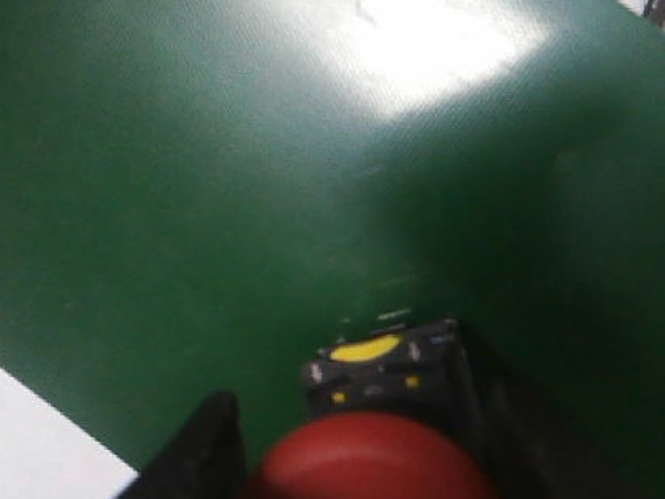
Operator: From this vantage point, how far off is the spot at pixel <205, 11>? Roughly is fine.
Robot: 17 centimeters
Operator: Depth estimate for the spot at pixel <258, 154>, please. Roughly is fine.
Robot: 17 centimeters
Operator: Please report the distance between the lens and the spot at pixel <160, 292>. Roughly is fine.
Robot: 18 centimeters
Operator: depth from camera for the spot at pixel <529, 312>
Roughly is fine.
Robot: 17 centimeters
